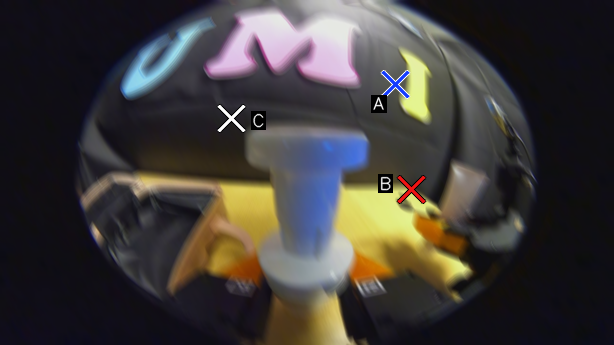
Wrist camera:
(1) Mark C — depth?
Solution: 306mm.
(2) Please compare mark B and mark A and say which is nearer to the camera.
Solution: Mark A.
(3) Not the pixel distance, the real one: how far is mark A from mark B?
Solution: 470mm.
